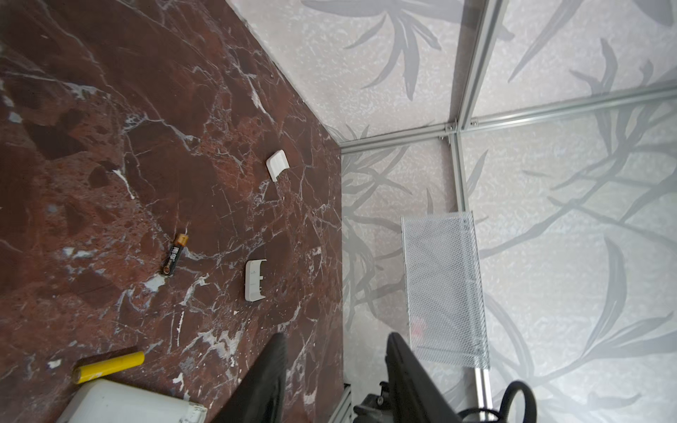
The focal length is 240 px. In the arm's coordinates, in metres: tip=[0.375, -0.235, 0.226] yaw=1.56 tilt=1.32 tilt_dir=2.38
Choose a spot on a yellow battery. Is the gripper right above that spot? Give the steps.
Yellow battery: pixel (88, 372)
Where the gripper would land: (44, 326)
Gap right in the image ≈ 0.028 m
Gap up in the image ≈ -0.032 m
Image right, in the arm's axes = (cos(yaw), sin(yaw)) = (cos(1.56), sin(1.56)) = (0.011, 1.000)
Image up, in the arm's axes = (-sin(yaw), cos(yaw)) = (-1.000, 0.011)
Move = gap right × image right + gap up × image up = 0.028 × (0.011, 1.000) + (-0.032) × (-1.000, 0.011) = (0.032, 0.028) m
New position = tip + move = (0.375, -0.235) + (0.032, 0.028) = (0.407, -0.207) m
Distance to move = √(0.032² + 0.028²) = 0.043 m
Lined up (within 0.02 m)? 0.043 ≥ 0.02, so no
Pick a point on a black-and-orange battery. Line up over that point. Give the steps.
Black-and-orange battery: pixel (182, 238)
Where the gripper would land: (44, 326)
Gap right in the image ≈ 0.079 m
Gap up in the image ≈ 0.073 m
Image right, in the arm's axes = (cos(yaw), sin(yaw)) = (cos(1.56), sin(1.56)) = (0.011, 1.000)
Image up, in the arm's axes = (-sin(yaw), cos(yaw)) = (-1.000, 0.011)
Move = gap right × image right + gap up × image up = 0.079 × (0.011, 1.000) + 0.073 × (-1.000, 0.011) = (-0.072, 0.080) m
New position = tip + move = (0.375, -0.235) + (-0.072, 0.080) = (0.303, -0.155) m
Distance to move = √((-0.072)² + 0.080²) = 0.108 m
Lined up before moving (within 0.02 m)? 0.108 ≥ 0.02, so no
